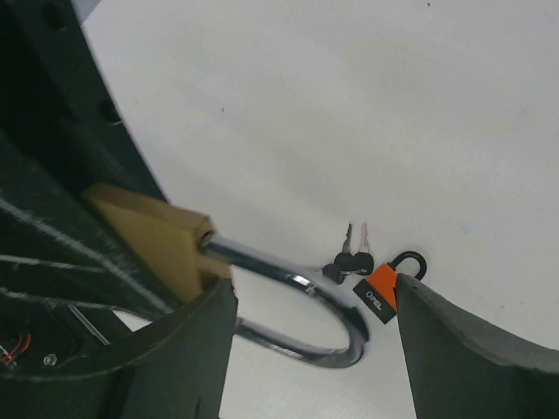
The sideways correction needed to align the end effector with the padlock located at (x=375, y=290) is 5.5 cm to the right.
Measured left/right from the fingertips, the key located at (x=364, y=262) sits 4.8 cm to the right.
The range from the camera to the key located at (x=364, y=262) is 39.1 cm.
